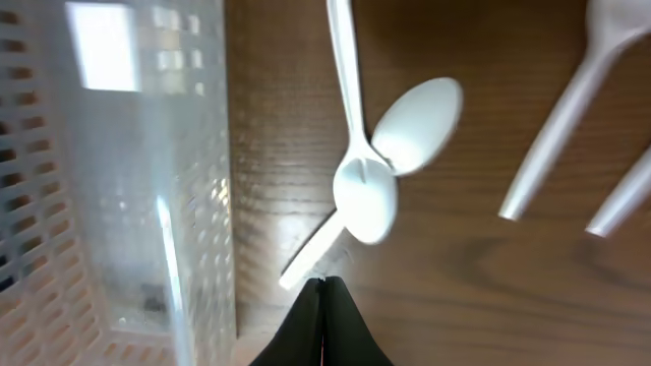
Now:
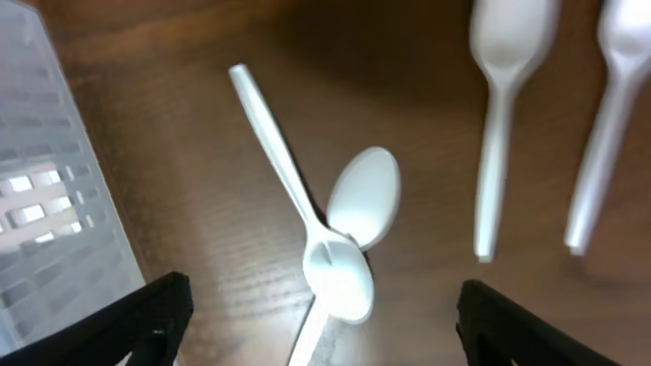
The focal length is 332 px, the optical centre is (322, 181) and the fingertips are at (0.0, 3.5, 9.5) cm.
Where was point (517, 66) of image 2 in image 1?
[635, 30]
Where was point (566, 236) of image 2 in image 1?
[591, 222]
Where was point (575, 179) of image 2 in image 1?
[627, 171]
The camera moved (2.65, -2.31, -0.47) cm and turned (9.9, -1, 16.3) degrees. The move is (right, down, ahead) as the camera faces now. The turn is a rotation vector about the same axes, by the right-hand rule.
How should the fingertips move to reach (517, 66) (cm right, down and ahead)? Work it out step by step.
In image 1: (635, 30)
Lens distortion: small
With the camera's turn undone = (635, 30) rotated by (-9.9, 1, -16.3) degrees = (576, 17)
Disparity in x = 576 − 517 = 59 px
Pixels from centre = 576 − 322 = 254 px
Depth = (focal length × move right − pixels from centre × move ahead) / disparity = (332 × 2.65 − 254 × (-0.47)) / 59 = (879.8 − (-119.38)) / 59 = 999.18 / 59 = 16.9 cm
Right of the camera = (x − centre x) × depth / focal length = (517 − 322) × 16.9 / 332 = 9.9 cm
Down from the camera = (y − centre y) × depth / focal length = (66 − 181) × 16.9 / 332 = -5.9 cm
From the fingertips = (right, down, depth) − fingertips = (9.9, -5.9, 16.9) − (0.0, 3.5, 9.5) = (9.9, -9.4, 7.4) cm
If I closed now, would that point be between the fingertips? no
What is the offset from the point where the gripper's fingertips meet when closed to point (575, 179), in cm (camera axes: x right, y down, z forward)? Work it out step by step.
In image 1: (627, 171)
Lens distortion: small
With the camera's turn undone = (627, 171) rotated by (-9.9, 1, -16.3) degrees = (627, 141)
Disparity in x = 627 − 575 = 52 px
Pixels from centre = 627 − 322 = 305 px
Depth = (focal length × move right − pixels from centre × move ahead) / disparity = (332 × 2.65 − 305 × (-0.47)) / 52 = (879.8 − (-143.35)) / 52 = 1023.15 / 52 = 19.7 cm
Right of the camera ≈ 15.2 cm
Down from the camera ≈ -0.1 cm
From the fingertips = (right, down, depth) − fingertips = (15.2, -0.1, 19.7) − (0.0, 3.5, 9.5) = (15.2, -3.6, 10.2) cm
If I closed now, would that point be between the fingertips? no
